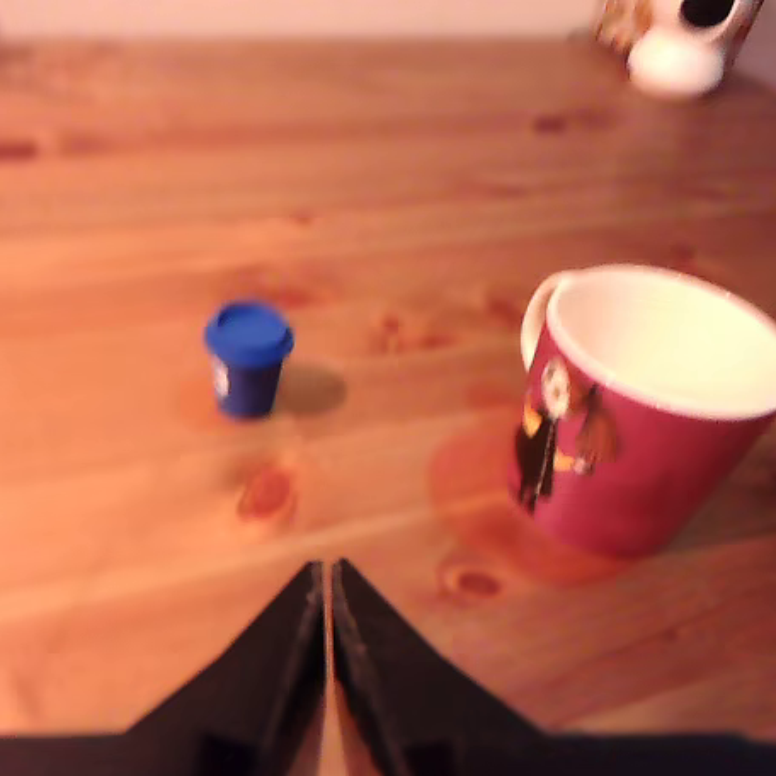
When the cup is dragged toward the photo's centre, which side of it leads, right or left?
left
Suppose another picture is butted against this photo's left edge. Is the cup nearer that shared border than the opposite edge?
no
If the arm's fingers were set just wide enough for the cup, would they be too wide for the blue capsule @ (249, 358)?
yes
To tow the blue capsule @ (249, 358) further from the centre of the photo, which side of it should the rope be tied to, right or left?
left
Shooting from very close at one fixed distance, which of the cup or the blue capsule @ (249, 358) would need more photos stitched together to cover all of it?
the cup
